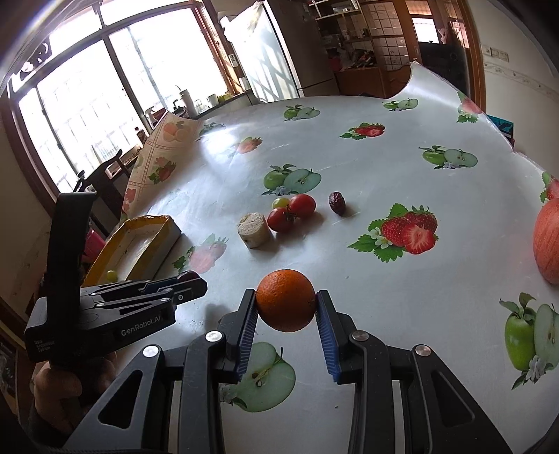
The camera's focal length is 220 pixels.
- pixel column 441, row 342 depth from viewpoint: 4.3in
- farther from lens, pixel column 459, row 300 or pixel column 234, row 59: pixel column 234, row 59
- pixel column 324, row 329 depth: 3.7in
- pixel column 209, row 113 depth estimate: 54.8in
